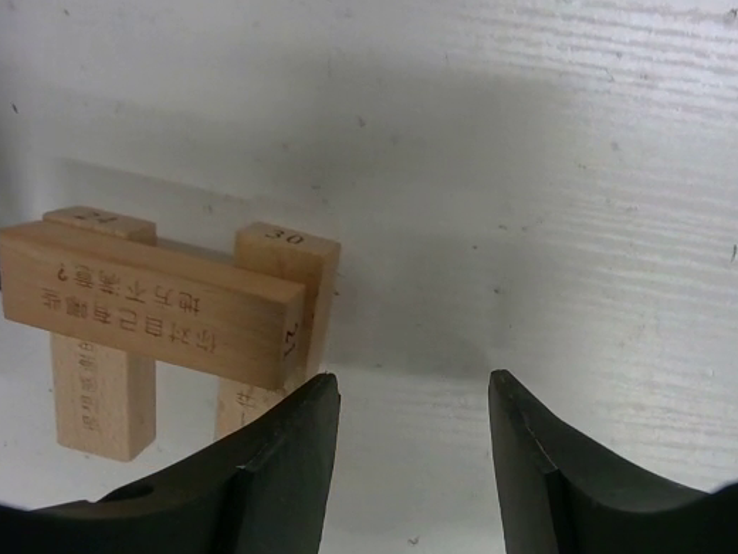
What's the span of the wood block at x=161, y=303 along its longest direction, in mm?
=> 75 mm
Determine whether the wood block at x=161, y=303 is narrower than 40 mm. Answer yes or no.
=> yes
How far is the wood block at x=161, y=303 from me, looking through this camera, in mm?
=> 134 mm
